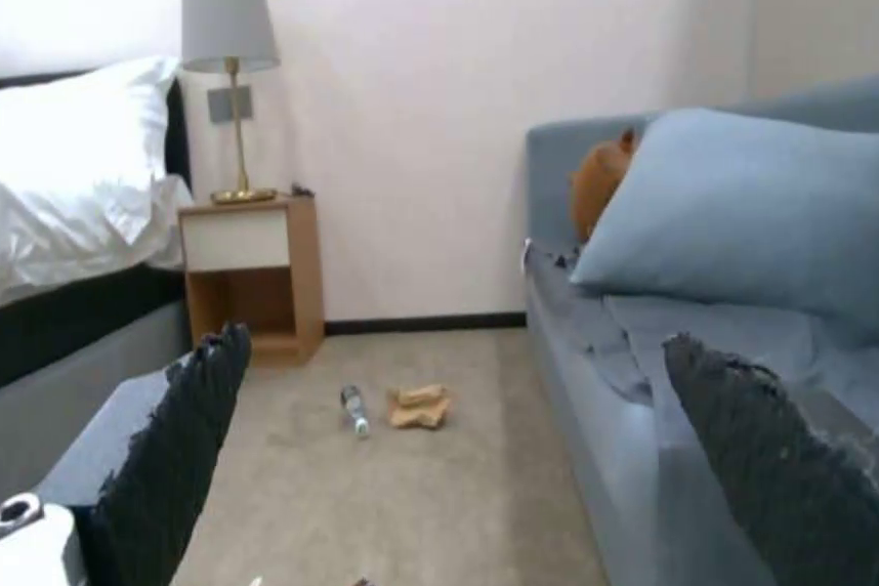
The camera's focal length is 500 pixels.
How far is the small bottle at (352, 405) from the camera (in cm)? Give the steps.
Real size ~ 13.8 cm
Opposite edges: (347, 385), (361, 437)
Size in pixels = sqrt((361 - 347)**2 + (437 - 385)**2) = 54 px
Distance from the camera = focal length * real size / size in pixels = 500 * 13.8 / 54 = 127.8 cm
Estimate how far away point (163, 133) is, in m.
1.842
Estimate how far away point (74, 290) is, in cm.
132.5
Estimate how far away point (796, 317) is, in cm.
69.5
